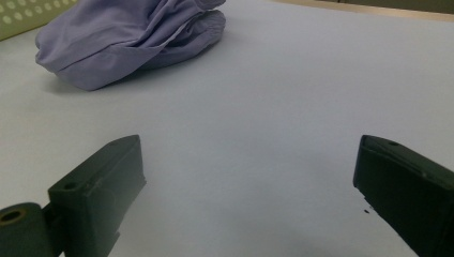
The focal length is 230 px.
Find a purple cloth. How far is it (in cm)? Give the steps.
Location: (112, 36)
Endpoints: (36, 44), (208, 44)
Span in the image = 208 - 36 = 172 px
True span ≈ 16.9 cm
Distance from the camera = focal length * true span / span in the image = 230 * 16.9 / 172 = 22.6 cm
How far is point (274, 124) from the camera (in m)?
0.18
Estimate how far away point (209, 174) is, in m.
0.15
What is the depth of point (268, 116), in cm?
19.1
